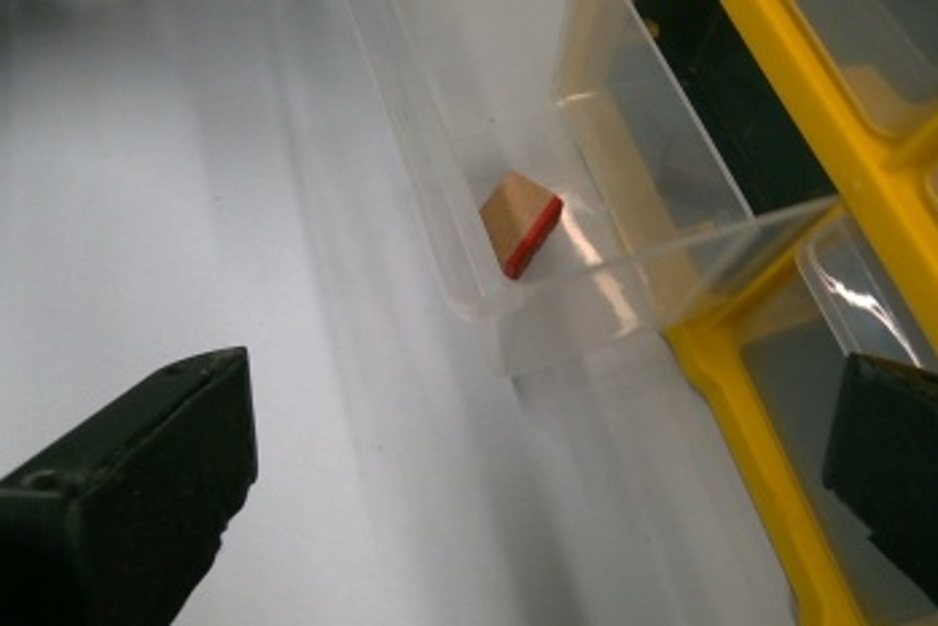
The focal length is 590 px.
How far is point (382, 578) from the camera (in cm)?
20.4
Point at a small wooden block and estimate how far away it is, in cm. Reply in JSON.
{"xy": [522, 208], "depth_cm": 21.9}
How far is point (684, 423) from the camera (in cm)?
23.0
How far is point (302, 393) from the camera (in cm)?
22.7
